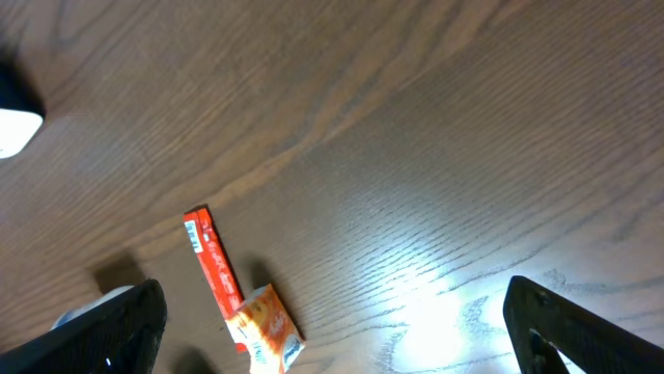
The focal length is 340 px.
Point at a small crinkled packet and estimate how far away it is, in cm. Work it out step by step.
Location: (261, 326)
Opposite edges: (245, 345), (291, 319)
Apparent size = √((291 - 245)² + (345 - 319)²) = 53 px
Actual size ≈ 5.0 cm
Distance = focal length · actual size / apparent size = 340 · 5.0 / 53 = 32.1 cm
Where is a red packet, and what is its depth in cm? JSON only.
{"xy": [209, 248], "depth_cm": 33.8}
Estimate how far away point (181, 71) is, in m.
0.313
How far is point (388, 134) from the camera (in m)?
0.271
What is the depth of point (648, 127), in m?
0.222
